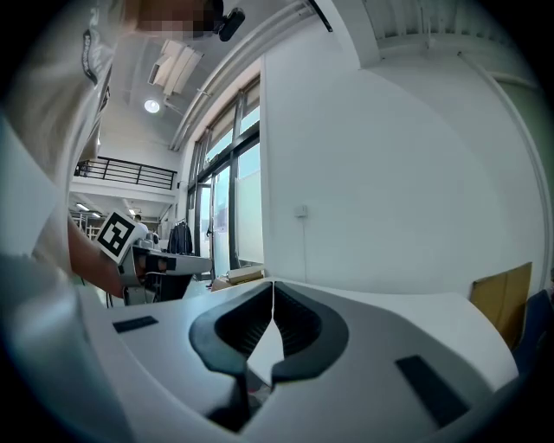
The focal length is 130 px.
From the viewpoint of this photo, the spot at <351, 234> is 69.7 centimeters away.
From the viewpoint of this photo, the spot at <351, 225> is 70.0 centimeters away.
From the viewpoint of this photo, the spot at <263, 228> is 108.9 centimeters away.
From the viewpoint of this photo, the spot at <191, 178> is 353.5 centimeters away.
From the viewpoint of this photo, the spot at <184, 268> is 16.5 centimeters away.
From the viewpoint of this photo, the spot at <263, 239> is 107.8 centimeters away.
